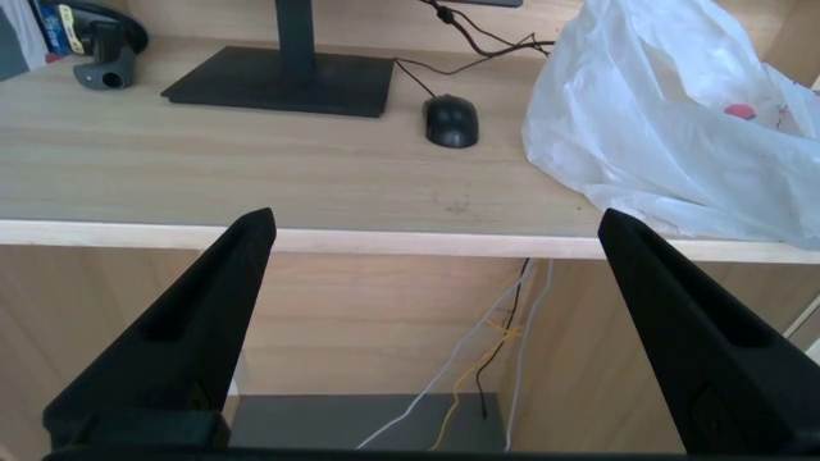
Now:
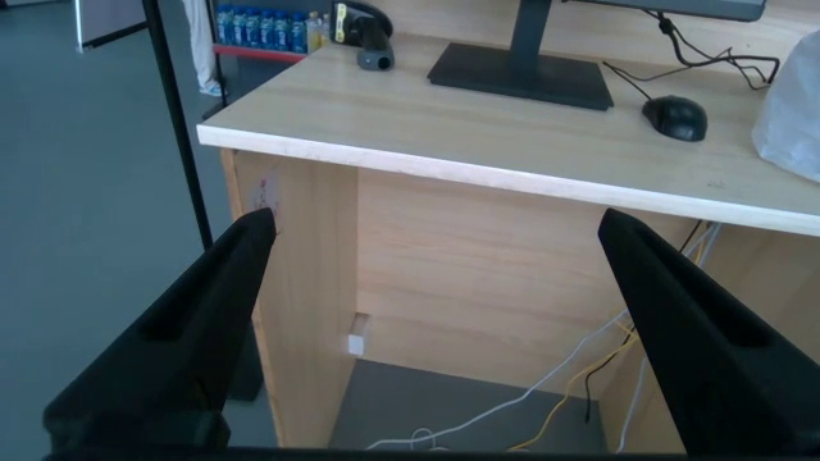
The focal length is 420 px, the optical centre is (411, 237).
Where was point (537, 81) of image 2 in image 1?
[306, 87]
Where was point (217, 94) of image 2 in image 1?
hidden
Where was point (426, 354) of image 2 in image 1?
[312, 376]
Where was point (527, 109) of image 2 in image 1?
[276, 125]
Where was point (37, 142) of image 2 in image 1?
out of view
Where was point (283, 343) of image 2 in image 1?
hidden
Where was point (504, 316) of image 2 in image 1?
[382, 328]
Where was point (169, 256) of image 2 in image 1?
hidden
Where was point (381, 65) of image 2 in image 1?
[109, 83]
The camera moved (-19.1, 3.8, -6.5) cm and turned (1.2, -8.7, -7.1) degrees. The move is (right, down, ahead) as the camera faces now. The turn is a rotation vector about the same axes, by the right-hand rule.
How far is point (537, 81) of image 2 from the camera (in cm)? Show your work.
Match in image 1: (306, 87)
Lens distortion: small
Without the rotation = (306, 87) rotated by (-1.2, 8.7, 7.1) degrees = (390, 92)
Shift in x = 390 − 537 = -147 px
Pixels from centre = 390 − 411 = -21 px
Depth = (focal length × move right − pixels from centre × move ahead) / shift = (420 × (-19.1) − (-21) × (-6.5)) / (-147) = (-8022 − 136.5) / (-147) = -8158.5 / (-147) = 55.5 cm
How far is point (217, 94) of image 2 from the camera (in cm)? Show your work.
Match in image 1: hidden, so can't triangulate
Estimated depth ≈ 199.7 cm
